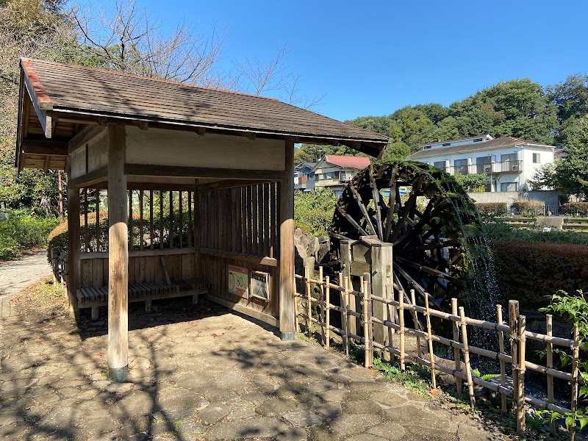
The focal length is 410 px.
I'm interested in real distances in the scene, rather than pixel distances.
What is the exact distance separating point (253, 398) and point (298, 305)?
3.06 metres

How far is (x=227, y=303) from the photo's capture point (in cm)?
843

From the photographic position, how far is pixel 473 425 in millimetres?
3904

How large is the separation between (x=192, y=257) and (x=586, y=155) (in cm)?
3292

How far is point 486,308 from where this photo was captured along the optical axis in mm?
8383

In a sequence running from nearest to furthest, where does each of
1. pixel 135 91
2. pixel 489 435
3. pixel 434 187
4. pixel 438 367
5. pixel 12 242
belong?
pixel 489 435 < pixel 438 367 < pixel 135 91 < pixel 434 187 < pixel 12 242

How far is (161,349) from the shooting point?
20.2 ft

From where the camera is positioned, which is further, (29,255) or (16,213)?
(16,213)

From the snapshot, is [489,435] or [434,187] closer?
[489,435]

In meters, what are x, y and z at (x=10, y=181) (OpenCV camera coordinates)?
(-14.15, -1.93, 20.38)

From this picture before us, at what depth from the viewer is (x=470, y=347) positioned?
14.3ft

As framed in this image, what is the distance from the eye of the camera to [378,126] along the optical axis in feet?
259

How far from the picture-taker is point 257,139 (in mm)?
6266

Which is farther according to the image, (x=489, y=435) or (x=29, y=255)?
(x=29, y=255)

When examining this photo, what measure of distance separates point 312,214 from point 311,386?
12.9m

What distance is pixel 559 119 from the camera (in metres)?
70.1

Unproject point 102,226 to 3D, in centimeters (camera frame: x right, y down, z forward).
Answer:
(-508, 15, 1082)

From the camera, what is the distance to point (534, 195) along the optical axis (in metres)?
37.5

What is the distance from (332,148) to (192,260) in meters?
67.0

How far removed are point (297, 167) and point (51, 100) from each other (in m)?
58.1

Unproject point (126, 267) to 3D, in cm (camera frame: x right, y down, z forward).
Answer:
(-209, 59, 508)

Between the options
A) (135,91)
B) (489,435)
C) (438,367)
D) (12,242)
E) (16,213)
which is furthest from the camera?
(16,213)

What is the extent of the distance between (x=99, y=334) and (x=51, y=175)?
20.0 metres
